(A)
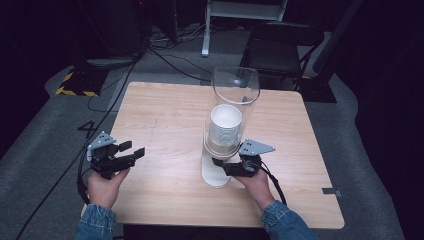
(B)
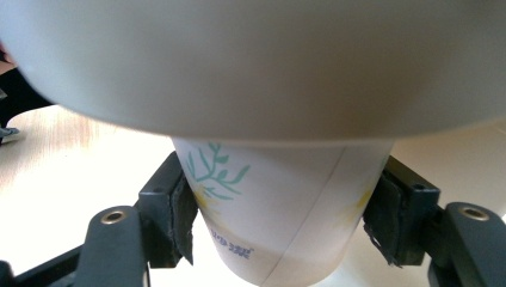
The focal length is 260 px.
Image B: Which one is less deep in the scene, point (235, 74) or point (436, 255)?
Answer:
point (235, 74)
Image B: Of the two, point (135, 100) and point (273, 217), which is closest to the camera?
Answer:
point (135, 100)
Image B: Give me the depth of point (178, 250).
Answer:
73 mm
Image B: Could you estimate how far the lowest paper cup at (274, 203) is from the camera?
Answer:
61 mm
